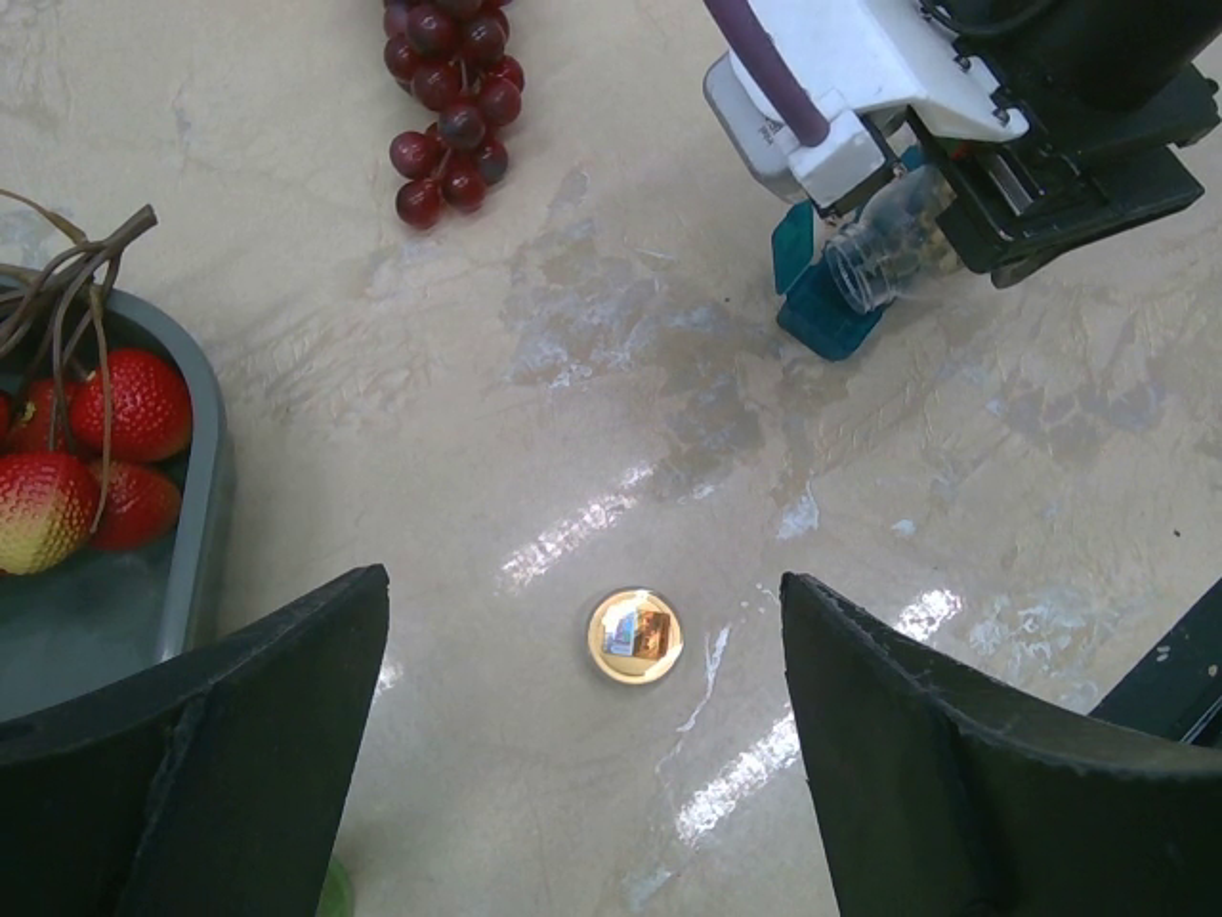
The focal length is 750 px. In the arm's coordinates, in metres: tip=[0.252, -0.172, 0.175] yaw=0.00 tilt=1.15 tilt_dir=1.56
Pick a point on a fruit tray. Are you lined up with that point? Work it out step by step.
Fruit tray: at (86, 621)
Going straight down, the gripper lands at: (580, 646)
Gap right in the image: about -0.193 m
Gap up in the image: about 0.006 m
Image right, in the arm's axes = (cos(yaw), sin(yaw)) = (cos(0.00), sin(0.00)) = (1.000, 0.000)
Image up, in the arm's axes = (-sin(yaw), cos(yaw)) = (0.000, 1.000)
Move = gap right * image right + gap up * image up = -0.193 * (1.000, 0.000) + 0.006 * (0.000, 1.000) = (-0.193, 0.006) m
Goal = tip + move = (0.252, -0.172) + (-0.193, 0.006) = (0.059, -0.166) m
Length of the move = sqrt((-0.193)^2 + 0.006^2) = 0.193 m
Lined up (within 0.02 m)? 0.193 >= 0.02, so no
